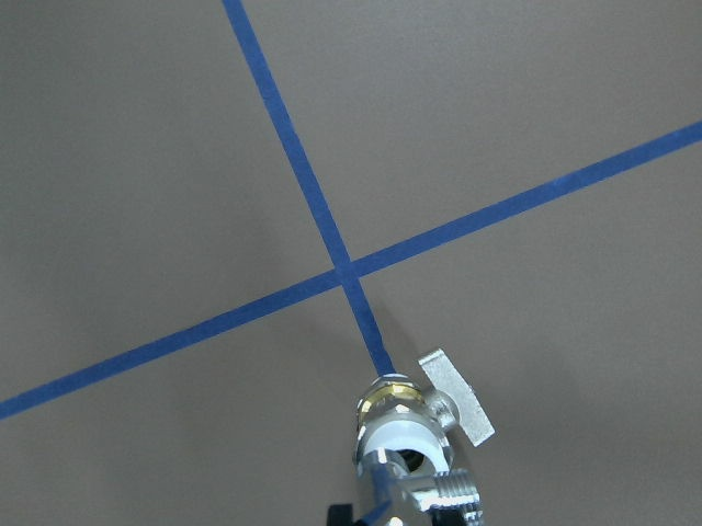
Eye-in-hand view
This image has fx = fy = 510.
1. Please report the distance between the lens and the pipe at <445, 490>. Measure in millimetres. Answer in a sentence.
The camera's distance to the pipe at <445, 490> comes out to 159 millimetres.
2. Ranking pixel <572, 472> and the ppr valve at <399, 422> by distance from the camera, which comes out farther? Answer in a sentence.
For pixel <572, 472> versus the ppr valve at <399, 422>, the deeper object is pixel <572, 472>.
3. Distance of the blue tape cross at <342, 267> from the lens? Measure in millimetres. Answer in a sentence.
Seen from the camera, the blue tape cross at <342, 267> lies at a depth of 285 millimetres.
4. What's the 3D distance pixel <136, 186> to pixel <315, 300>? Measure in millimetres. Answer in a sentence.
Taking depth into account, pixel <136, 186> and pixel <315, 300> are 122 millimetres apart.
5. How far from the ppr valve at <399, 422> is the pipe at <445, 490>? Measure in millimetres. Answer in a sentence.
From the pipe at <445, 490> to the ppr valve at <399, 422> it is 52 millimetres.
